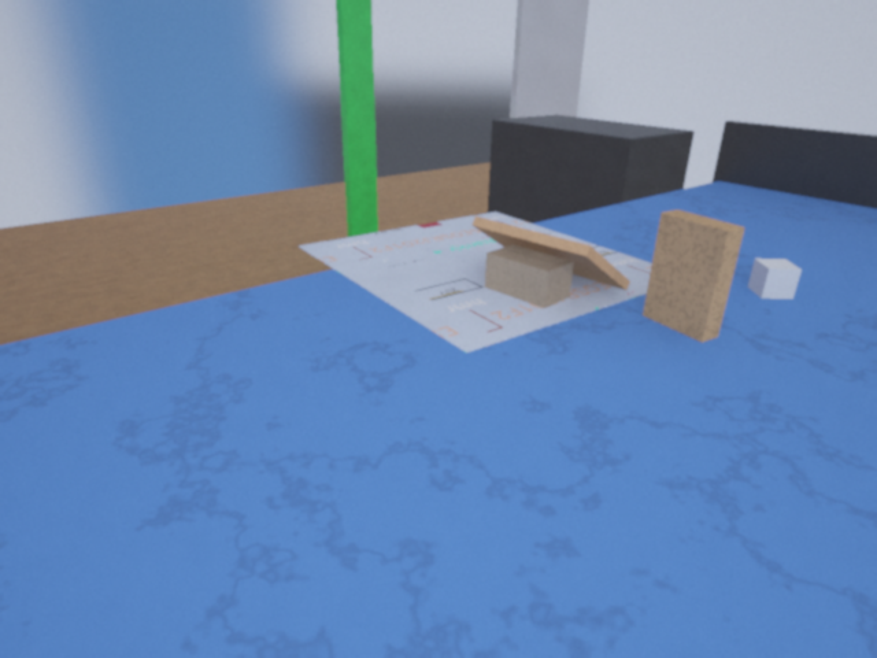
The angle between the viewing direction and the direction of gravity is 64°.
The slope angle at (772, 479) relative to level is 0°.
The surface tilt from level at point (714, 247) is 90°.
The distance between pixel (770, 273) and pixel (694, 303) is 148 mm.
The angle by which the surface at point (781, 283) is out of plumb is 0°.
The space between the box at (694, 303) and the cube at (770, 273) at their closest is 122 mm.
